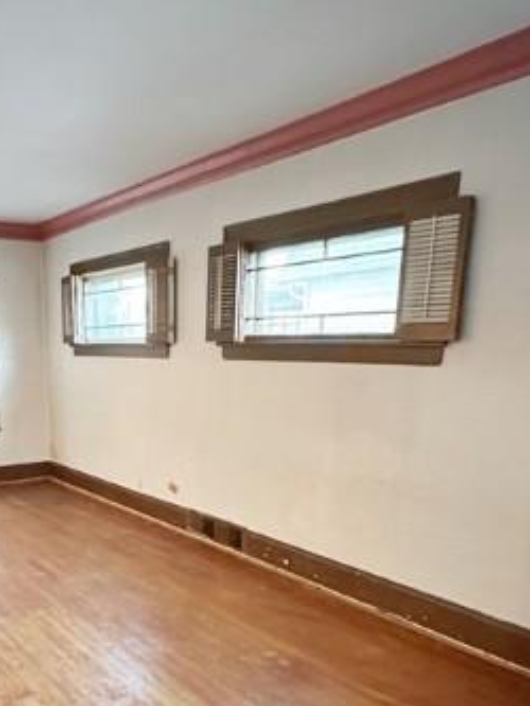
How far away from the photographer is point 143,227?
5.05 m

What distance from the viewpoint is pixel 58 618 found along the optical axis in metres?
3.03

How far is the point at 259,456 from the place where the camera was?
407 centimetres

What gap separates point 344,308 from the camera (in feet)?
12.3

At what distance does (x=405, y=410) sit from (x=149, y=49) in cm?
196

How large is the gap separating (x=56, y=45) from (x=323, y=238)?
173cm

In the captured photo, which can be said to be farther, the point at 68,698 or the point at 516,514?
the point at 516,514

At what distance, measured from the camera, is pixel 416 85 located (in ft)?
11.0

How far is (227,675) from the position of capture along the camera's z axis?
8.51 ft

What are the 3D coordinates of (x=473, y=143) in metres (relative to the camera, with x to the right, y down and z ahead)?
(0.84, -0.82, 3.25)

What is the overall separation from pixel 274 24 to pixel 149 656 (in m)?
2.63

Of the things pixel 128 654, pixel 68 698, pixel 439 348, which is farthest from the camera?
pixel 439 348

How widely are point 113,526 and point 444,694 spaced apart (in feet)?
9.57

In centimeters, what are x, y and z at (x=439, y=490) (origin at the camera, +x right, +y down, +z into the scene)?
(81, 70, 319)

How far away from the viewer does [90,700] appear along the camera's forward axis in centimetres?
227

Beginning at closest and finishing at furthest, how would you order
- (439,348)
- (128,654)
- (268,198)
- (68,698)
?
(68,698) → (128,654) → (439,348) → (268,198)

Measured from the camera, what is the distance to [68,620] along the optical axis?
302 centimetres

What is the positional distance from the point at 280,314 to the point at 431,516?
1.54m

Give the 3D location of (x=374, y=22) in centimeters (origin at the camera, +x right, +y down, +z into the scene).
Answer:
(35, -115, 283)

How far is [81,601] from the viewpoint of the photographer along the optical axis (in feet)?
10.8

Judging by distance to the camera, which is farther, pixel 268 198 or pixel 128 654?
pixel 268 198

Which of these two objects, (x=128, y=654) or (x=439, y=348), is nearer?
(x=128, y=654)

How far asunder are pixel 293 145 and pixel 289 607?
8.36 ft
